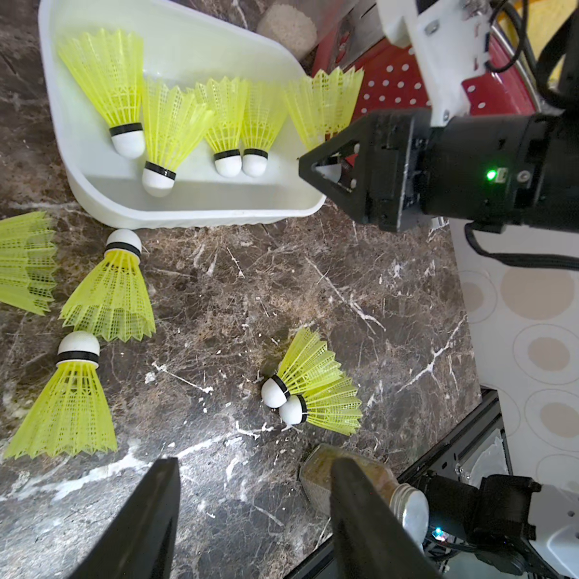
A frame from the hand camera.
sideways offset the storage box at <195, 215> vs gripper
Round it. Tell me briefly.
Answer: Estimate: 4 cm left.
In the gripper's camera frame: up or down to point at the storage box at <195, 215>? Tell me briefly.
Answer: Head up to aim at the storage box at <195, 215>.
how far in front of the tool tip is the storage box at <195, 215>, along the approach
Round it. Tell me briefly.
Answer: About 18 cm along the axis.
